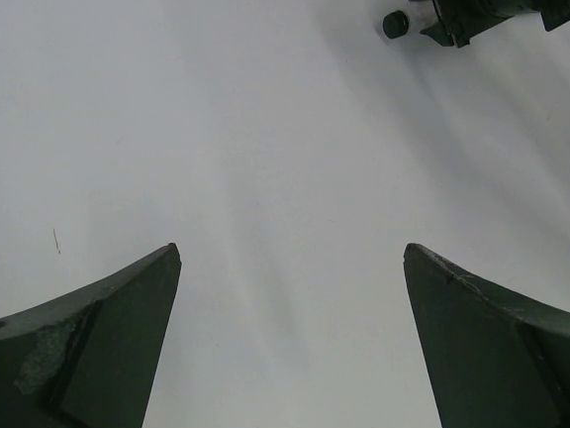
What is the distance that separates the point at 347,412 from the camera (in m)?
0.351

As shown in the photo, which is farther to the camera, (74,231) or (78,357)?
(74,231)

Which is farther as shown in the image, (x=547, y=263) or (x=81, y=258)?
(x=547, y=263)

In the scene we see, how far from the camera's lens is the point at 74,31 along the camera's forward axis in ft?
1.438

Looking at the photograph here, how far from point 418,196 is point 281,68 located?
220 mm

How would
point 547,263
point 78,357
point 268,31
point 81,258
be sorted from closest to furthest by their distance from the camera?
1. point 78,357
2. point 81,258
3. point 547,263
4. point 268,31

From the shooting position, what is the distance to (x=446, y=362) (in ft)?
0.344

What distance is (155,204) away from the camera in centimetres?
38.8

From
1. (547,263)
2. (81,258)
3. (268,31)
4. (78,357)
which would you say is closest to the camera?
(78,357)

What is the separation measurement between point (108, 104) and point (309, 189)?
0.234m

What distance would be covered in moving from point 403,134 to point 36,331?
43.9 centimetres

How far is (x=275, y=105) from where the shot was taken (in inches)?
17.42

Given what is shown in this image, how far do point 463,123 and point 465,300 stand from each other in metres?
0.440

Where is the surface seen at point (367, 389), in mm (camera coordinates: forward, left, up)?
(360, -77, -164)

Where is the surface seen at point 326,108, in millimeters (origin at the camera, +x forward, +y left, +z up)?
(451, -48, 124)

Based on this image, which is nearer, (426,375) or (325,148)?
(426,375)

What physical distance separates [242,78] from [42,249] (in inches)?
10.75

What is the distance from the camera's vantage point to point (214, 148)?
0.416m

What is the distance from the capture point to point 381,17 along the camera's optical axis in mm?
508

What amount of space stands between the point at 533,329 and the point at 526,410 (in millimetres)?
16

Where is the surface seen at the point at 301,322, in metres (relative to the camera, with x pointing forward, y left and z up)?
(0.371, -0.016, -0.104)

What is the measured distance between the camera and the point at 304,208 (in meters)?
0.408

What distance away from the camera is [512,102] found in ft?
1.613
